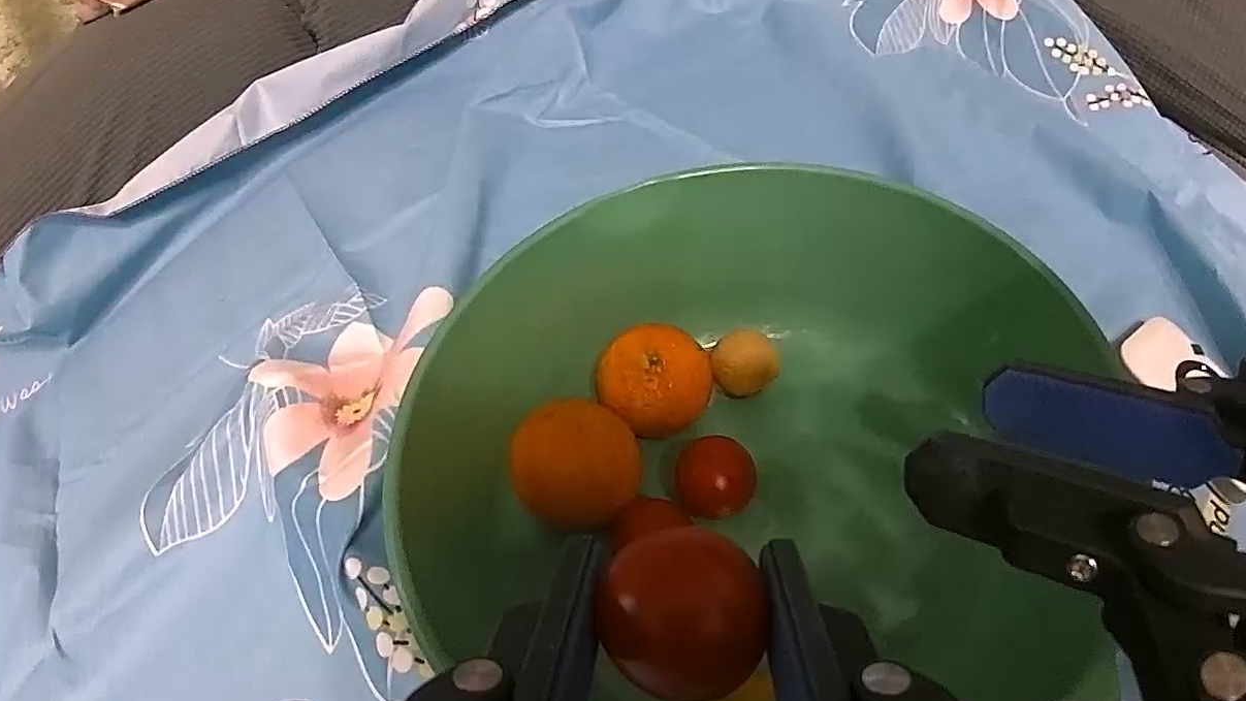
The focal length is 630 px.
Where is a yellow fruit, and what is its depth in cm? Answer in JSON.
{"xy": [744, 359], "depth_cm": 23.8}
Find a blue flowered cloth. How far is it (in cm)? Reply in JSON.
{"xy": [228, 359], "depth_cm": 28.0}
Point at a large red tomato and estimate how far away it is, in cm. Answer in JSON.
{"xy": [681, 615], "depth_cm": 9.9}
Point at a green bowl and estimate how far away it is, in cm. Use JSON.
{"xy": [888, 298], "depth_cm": 22.9}
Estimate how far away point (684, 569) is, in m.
0.10
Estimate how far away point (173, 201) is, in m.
0.35
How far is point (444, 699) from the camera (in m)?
0.07
